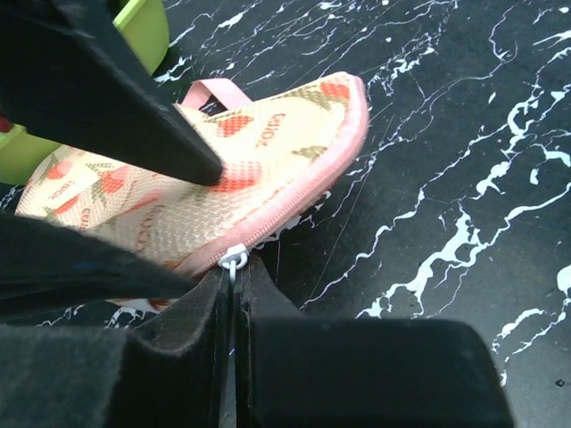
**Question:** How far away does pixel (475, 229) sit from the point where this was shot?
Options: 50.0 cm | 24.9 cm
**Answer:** 24.9 cm

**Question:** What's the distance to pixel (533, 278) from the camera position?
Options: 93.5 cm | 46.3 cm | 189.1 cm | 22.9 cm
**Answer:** 22.9 cm

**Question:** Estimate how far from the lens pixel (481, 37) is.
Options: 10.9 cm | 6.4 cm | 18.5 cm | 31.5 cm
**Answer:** 31.5 cm

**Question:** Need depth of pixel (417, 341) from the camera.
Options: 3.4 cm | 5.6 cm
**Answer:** 3.4 cm

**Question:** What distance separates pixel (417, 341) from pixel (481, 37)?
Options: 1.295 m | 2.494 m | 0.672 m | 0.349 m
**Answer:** 0.349 m

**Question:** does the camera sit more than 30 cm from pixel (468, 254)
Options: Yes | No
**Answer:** No

